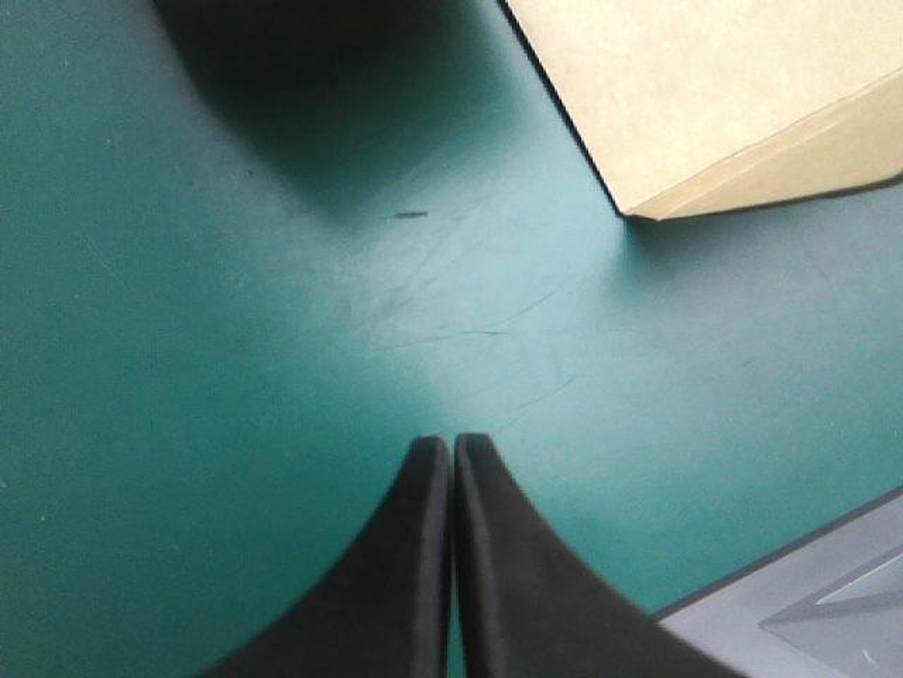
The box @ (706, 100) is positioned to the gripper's right.
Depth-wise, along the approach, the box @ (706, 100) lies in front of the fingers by 12cm.
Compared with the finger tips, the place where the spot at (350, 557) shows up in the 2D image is lower.
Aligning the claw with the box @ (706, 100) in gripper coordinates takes 8cm to the right and 5cm up.
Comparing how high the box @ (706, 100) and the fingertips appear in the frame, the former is higher.
